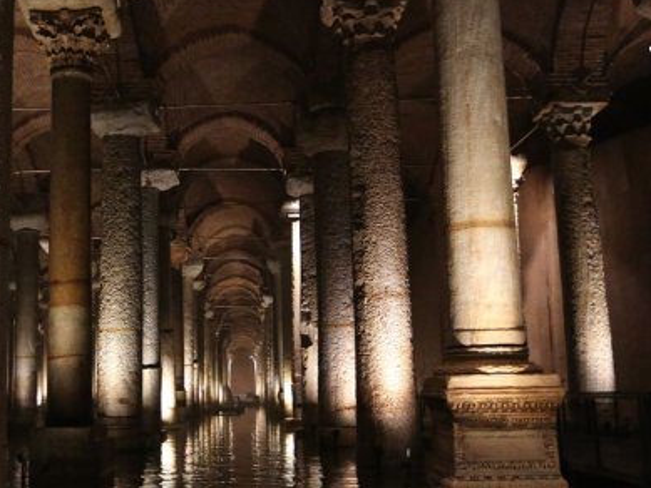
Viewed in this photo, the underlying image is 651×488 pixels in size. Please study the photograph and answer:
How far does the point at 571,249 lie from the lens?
47.1 ft

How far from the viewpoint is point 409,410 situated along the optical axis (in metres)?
9.80

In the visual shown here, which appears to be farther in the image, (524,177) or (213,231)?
(213,231)

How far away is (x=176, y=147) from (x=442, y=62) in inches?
489

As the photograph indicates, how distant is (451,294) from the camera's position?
619 cm

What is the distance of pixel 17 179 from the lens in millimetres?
20793

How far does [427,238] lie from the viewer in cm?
2374

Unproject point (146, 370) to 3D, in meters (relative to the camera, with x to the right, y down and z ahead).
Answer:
(-3.92, 2.76, 16.29)

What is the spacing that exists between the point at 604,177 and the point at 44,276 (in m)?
20.6

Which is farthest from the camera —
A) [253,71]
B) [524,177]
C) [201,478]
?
[524,177]

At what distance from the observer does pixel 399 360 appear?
31.7 feet

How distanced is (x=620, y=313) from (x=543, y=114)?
591 centimetres

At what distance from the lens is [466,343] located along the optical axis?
19.6 feet

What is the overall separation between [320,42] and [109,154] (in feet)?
14.3

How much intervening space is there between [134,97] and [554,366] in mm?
12400

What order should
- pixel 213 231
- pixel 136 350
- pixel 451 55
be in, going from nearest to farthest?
1. pixel 451 55
2. pixel 136 350
3. pixel 213 231

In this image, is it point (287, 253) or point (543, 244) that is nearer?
point (543, 244)

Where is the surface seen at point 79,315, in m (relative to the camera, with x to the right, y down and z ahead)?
(-3.28, 0.94, 9.86)

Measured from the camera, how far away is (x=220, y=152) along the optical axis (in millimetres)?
23183

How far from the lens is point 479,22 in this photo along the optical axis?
251 inches

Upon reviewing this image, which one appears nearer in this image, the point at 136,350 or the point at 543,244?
the point at 136,350

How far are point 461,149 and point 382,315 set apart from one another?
3.85m

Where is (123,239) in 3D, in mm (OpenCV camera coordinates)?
(-3441, -74, 12700)
